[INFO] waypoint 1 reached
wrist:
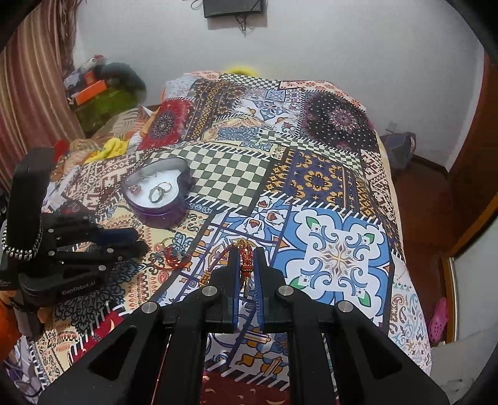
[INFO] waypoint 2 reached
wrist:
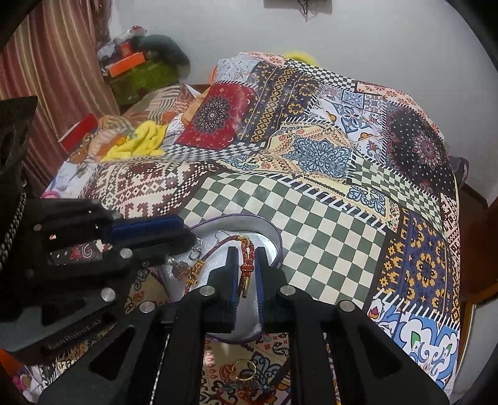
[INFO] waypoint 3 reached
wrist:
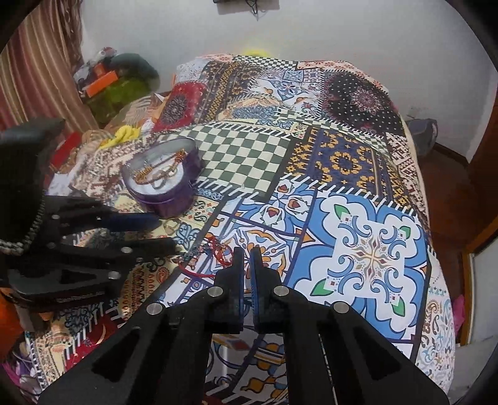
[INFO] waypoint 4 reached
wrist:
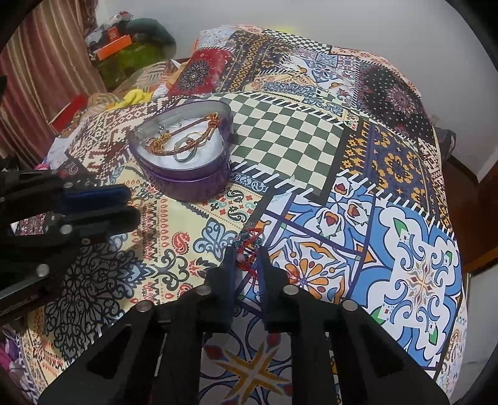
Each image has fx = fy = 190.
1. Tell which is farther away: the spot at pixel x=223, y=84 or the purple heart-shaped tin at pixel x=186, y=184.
the spot at pixel x=223, y=84
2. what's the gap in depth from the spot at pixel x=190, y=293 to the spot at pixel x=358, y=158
8.5 centimetres
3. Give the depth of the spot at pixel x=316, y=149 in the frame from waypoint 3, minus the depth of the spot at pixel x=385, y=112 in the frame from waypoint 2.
-15.4 centimetres
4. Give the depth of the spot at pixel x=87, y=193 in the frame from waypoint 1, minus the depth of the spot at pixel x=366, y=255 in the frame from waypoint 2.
11.4 centimetres
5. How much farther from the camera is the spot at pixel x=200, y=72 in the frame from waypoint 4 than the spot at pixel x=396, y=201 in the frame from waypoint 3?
27.2 centimetres
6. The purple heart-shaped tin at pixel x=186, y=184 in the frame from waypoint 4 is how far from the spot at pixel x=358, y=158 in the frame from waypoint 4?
16.0 centimetres
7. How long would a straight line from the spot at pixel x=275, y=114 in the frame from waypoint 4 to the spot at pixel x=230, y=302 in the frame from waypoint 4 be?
19.1 centimetres
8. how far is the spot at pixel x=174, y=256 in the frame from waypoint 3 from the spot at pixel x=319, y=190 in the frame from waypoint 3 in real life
15.6 centimetres
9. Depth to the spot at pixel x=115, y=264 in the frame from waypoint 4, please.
11.2 centimetres
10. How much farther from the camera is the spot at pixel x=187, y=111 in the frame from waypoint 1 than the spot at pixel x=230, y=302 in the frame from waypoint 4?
47.4 centimetres
